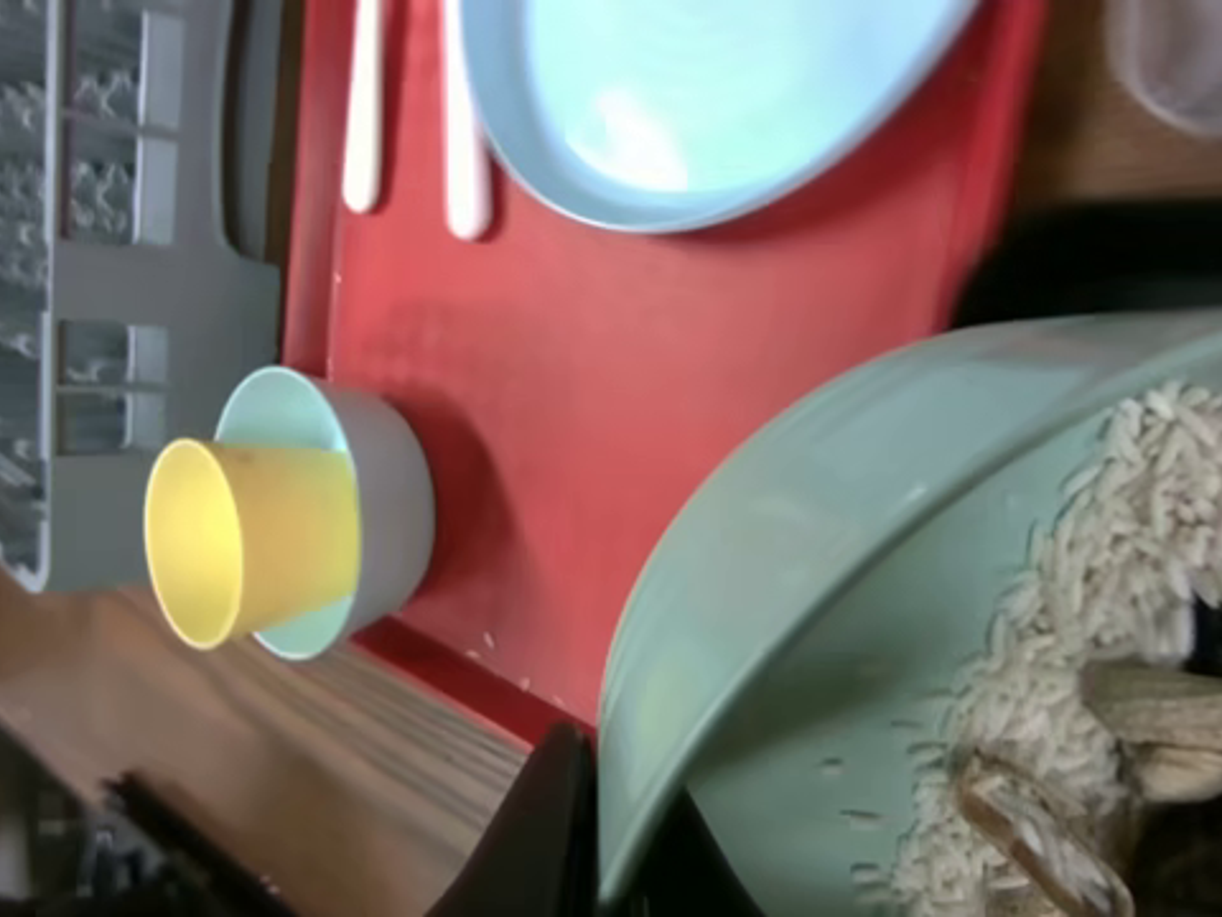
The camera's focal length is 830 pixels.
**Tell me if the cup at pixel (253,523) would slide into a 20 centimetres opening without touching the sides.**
Yes.

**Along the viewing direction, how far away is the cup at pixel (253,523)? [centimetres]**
Approx. 27.8 centimetres.

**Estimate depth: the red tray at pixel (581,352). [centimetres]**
Approx. 28.9 centimetres.

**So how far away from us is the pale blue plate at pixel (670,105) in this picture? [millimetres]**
Approx. 257 millimetres.

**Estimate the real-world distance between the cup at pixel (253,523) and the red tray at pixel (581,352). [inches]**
Approx. 5.0 inches.

